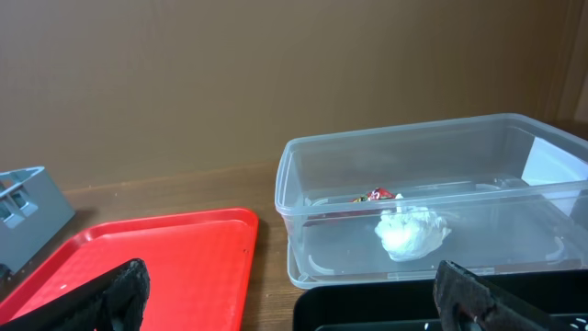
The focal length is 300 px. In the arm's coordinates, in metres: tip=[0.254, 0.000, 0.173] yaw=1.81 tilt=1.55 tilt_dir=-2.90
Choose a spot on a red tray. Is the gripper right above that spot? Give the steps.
Red tray: at (195, 246)
Going straight down, the gripper lands: below the picture
Gap right in the picture ~ -0.164 m
Gap up in the picture ~ 0.255 m
Picture right, in the arm's axes = (cos(yaw), sin(yaw)) = (cos(1.81), sin(1.81)) = (-0.237, 0.972)
Picture up, in the arm's axes = (-sin(yaw), cos(yaw)) = (-0.972, -0.237)
Move = gap right * picture right + gap up * picture up = -0.164 * (-0.237, 0.972) + 0.255 * (-0.972, -0.237) = (-0.209, -0.220) m
New position = tip + move = (0.254, 0.000) + (-0.209, -0.220) = (0.045, -0.220) m
Distance to move = sqrt((-0.209)**2 + (-0.220)**2) = 0.303 m
Lined up (within 0.02 m)? 0.303 >= 0.02, so no
